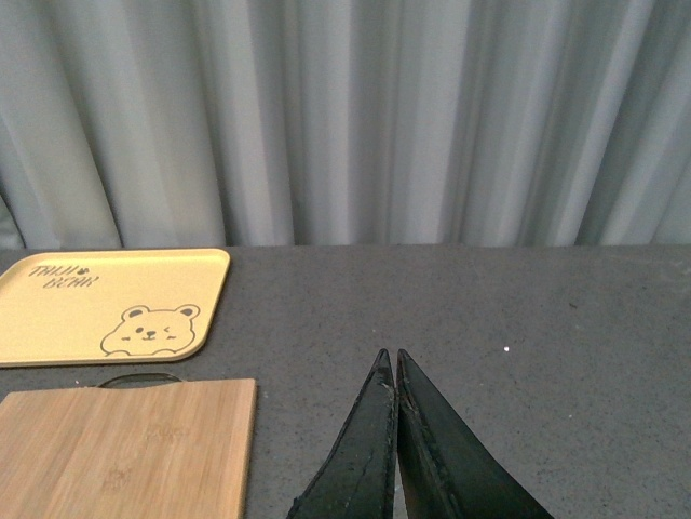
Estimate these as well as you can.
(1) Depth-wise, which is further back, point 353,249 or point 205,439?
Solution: That's point 353,249.
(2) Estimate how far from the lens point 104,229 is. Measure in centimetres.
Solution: The camera is 65.4 cm from point 104,229.
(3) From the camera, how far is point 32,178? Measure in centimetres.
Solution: 58.5 cm.
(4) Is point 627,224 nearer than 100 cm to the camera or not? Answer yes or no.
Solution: yes
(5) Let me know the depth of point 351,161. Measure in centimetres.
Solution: Close to 63.0 cm.
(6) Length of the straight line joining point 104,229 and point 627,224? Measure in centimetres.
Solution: Somewhere around 82.1 cm.
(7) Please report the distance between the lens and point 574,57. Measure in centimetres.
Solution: Maybe 58.4 cm.
